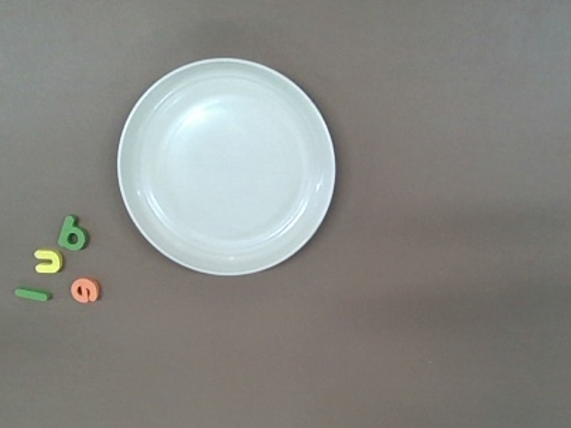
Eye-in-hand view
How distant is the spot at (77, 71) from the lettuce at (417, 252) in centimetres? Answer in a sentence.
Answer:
I can't tell, because I don't see any lettuce.
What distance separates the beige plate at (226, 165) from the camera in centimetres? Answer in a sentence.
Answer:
In this image, the depth of the beige plate at (226, 165) is roughly 52.4 centimeters.
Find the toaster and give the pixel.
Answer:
The camera can't see the toaster from here.
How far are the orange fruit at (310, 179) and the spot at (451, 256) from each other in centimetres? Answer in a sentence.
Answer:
I can't see the orange fruit here.
